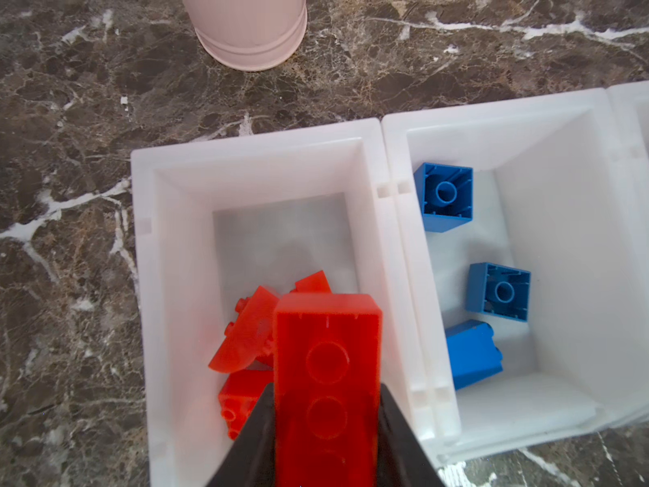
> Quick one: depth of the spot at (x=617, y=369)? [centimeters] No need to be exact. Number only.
15
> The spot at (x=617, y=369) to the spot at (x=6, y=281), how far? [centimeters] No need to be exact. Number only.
39
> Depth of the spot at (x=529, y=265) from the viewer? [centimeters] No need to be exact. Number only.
19
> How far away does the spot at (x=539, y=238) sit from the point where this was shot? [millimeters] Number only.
182
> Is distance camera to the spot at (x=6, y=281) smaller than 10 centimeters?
No
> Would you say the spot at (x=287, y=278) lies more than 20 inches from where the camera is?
No
